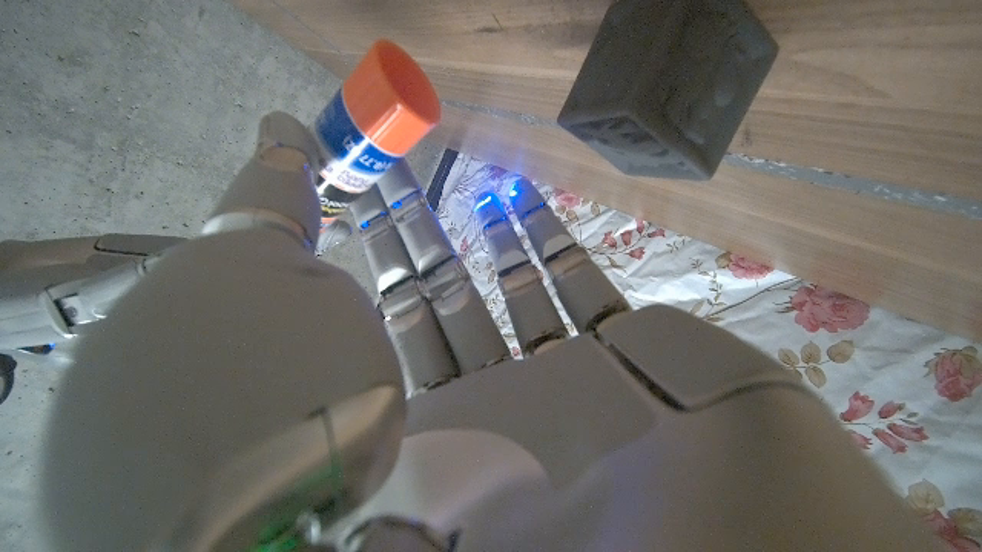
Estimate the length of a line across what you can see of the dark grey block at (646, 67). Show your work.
Real size: about 7.1 cm
Edges: (594, 41), (743, 116)
Size in the image = sqrt((743 - 594)^2 + (116 - 41)^2) = 167 px
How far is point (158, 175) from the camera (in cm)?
59.8
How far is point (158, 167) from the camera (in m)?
0.594
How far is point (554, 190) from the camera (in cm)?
63.7
